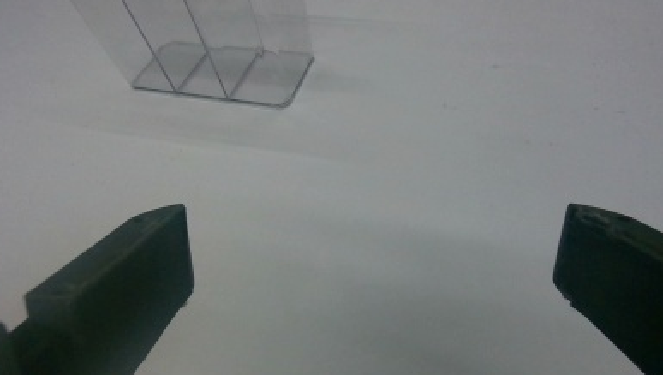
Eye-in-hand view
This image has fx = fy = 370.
Of the point at [429, 194] and the point at [295, 79], the camera is closer to the point at [429, 194].
In the real scene, the point at [420, 45] and the point at [72, 360] are separated by 0.269 m, point to point.
Measured from the camera, the closer of the point at [420, 45] and the point at [334, 5] is the point at [420, 45].
The point at [72, 360] is at a depth of 0.055 m.
The camera sees the point at [9, 83] at a depth of 0.299 m.
From the viewpoint of this photo, the point at [215, 187] is 0.213 m away.
The Euclidean distance from the point at [295, 79] to the point at [429, 194] measures 0.126 m.
